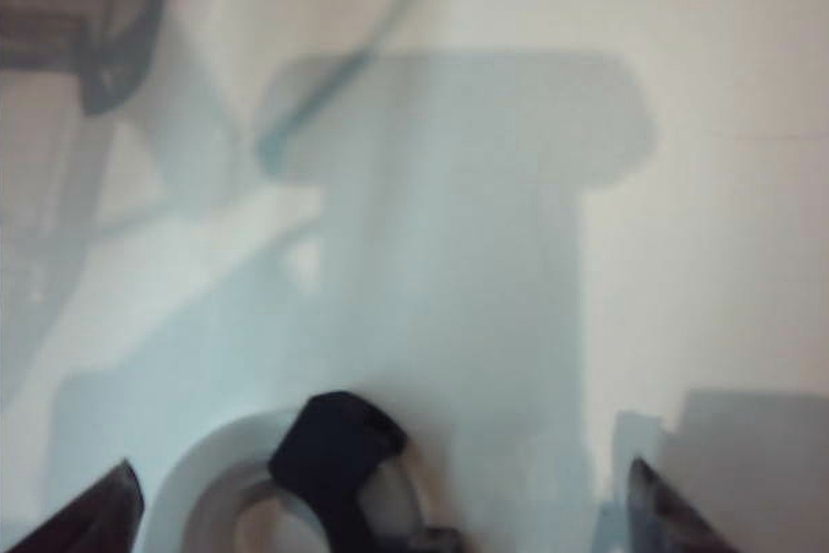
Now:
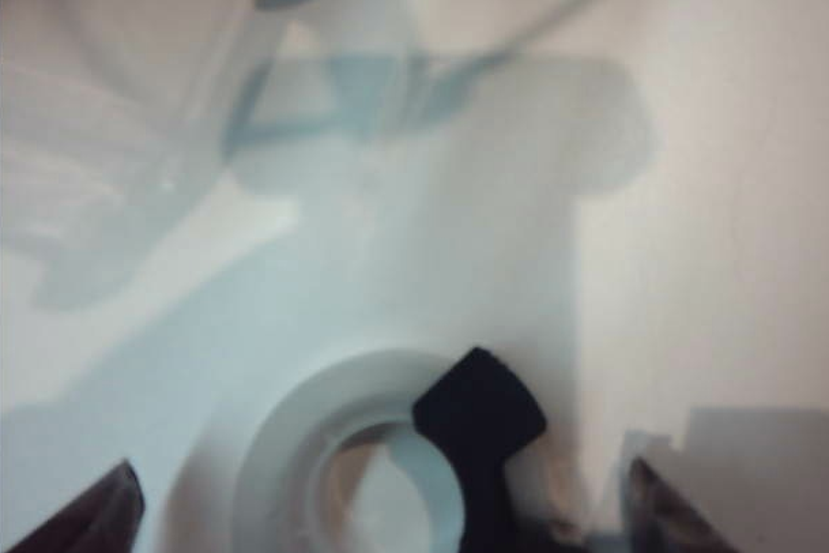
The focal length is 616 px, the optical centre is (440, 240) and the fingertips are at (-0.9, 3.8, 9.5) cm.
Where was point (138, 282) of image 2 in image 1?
[27, 387]
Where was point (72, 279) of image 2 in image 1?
out of view
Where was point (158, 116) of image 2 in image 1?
[19, 234]
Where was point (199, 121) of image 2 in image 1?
[54, 231]
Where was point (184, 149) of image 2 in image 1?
[46, 258]
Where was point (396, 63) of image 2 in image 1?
[214, 138]
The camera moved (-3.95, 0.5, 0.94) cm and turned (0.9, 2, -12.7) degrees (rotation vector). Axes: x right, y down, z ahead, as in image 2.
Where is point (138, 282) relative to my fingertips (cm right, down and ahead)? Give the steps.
In image 1: (27, 387)
Lens distortion: small
With the camera's turn undone = (27, 387) rotated by (-0.9, -2, 12.7) degrees = (-30, 301)
Disparity in x = -30 − 138 = -168 px
Pixels from centre = -30 − 440 = -470 px
Depth = (focal length × move right − pixels from centre × move ahead) / disparity = (616 × (-3.95) − (-470) × 0.94) / (-168) = (-2433.2 − (-441.8)) / (-168) = -1991.4 / (-168) = 11.9 cm
Right of the camera = (x − centre x) × depth / focal length = (138 − 440) × 11.9 / 616 = -5.8 cm
Down from the camera = (y − centre y) × depth / focal length = (282 − 240) × 11.9 / 616 = 0.8 cm
Offset = (right, down, depth) − fingertips = (-5.8, 0.8, 11.9) − (-0.9, 3.8, 9.5) = (-4.9, -3.0, 2.4) cm
Would closing now pinch that exact spot? no
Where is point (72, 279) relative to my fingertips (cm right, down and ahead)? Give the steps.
In image 1: out of view, so can't triangulate
Depth by eye ≈ 12.0 cm
Right of the camera = (x − centre x) × depth / focal length = (72 − 440) × 12.0 / 616 = -7.2 cm
Down from the camera = (y − centre y) × depth / focal length = (279 − 240) × 12.0 / 616 = 0.8 cm
Offset = (right, down, depth) − fingertips = (-7.2, 0.8, 12.0) − (-0.9, 3.8, 9.5) = (-6.3, -3.0, 2.5) cm
Would closing now pinch that exact spot? no
